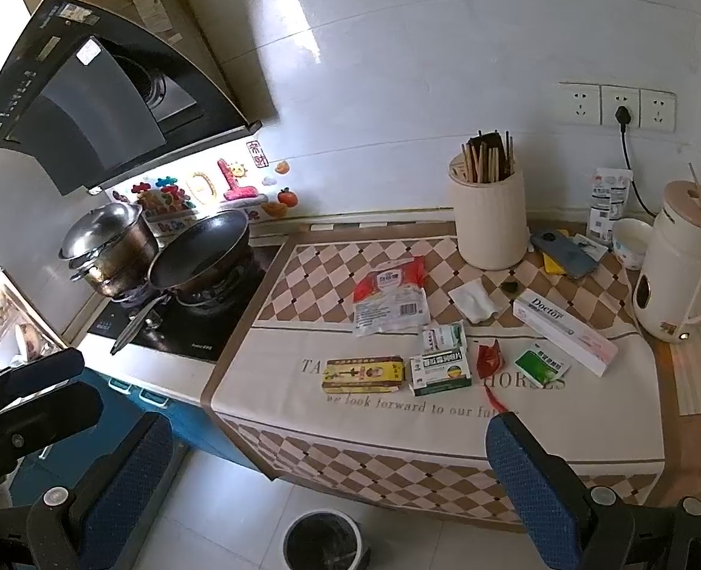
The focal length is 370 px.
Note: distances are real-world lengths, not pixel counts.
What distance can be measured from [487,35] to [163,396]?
1099 mm

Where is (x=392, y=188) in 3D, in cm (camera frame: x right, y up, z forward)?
(10.2, 23.4, 88.7)

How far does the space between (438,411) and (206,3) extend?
962 millimetres

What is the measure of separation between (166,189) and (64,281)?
20.17 inches

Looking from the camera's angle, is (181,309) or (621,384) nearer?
(621,384)

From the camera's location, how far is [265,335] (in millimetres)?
805

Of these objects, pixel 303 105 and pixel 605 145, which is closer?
pixel 605 145

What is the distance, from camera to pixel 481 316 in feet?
2.185

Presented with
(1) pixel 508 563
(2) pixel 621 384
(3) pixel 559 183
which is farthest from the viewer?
(1) pixel 508 563

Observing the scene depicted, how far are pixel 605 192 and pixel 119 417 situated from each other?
1.705 metres

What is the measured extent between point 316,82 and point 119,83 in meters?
0.423

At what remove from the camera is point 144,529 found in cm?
124.9

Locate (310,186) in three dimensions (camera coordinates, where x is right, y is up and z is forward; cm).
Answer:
(-10.3, 25.9, 96.0)

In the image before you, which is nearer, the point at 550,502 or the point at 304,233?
the point at 550,502

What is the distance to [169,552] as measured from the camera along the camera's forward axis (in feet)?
3.877

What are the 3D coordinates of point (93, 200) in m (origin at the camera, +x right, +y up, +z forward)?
(-0.974, 0.338, 1.160)

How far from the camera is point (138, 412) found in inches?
50.96

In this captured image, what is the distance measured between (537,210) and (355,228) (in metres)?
0.467

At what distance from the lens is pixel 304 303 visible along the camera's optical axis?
2.782 feet

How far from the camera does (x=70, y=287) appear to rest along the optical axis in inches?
42.59

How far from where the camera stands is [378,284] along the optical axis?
2.680 ft

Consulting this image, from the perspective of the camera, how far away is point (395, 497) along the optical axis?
689 mm

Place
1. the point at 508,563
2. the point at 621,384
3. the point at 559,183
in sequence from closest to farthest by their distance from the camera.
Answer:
the point at 621,384 < the point at 559,183 < the point at 508,563
